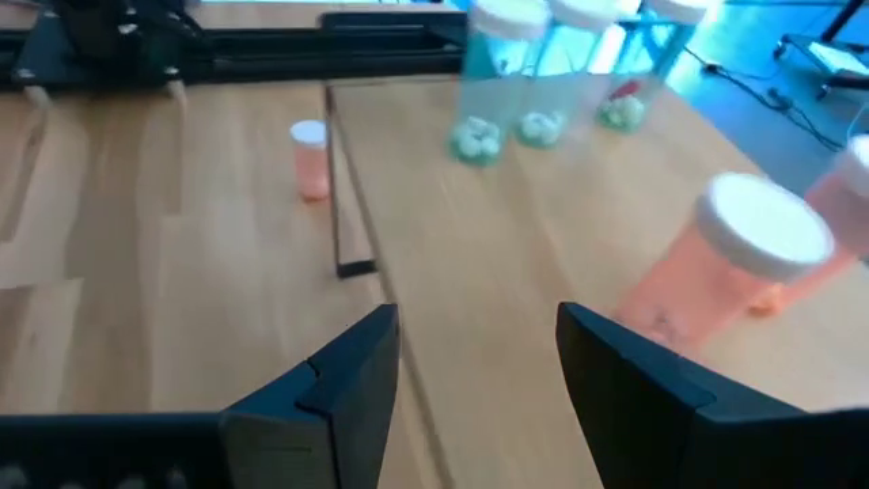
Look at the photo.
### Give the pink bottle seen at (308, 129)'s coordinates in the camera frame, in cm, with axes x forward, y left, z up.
(31.7, 9.8, 8.3)

